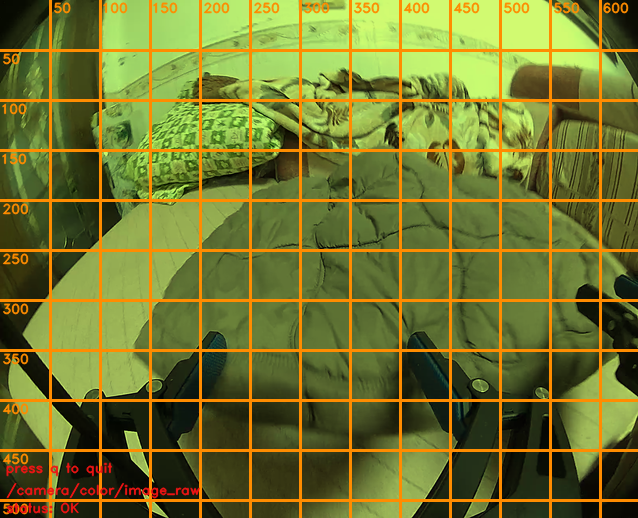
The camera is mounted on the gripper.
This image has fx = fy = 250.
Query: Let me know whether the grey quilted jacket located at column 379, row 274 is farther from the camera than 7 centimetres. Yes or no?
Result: Yes
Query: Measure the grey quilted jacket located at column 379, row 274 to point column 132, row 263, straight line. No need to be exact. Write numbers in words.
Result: Forty-five centimetres
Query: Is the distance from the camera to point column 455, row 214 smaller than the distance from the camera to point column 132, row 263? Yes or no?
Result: Yes
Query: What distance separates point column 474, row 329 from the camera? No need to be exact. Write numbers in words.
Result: Eleven centimetres
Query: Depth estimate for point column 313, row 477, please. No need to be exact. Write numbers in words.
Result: Twelve centimetres
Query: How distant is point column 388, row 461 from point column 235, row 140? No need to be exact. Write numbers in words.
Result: Sixty-four centimetres
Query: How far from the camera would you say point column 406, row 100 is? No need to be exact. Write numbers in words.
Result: Fifty-six centimetres
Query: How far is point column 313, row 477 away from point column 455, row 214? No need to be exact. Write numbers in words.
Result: Twenty-three centimetres
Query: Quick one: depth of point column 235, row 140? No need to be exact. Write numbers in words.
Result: Fifty-two centimetres
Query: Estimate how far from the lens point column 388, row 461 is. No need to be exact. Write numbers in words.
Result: Thirteen centimetres
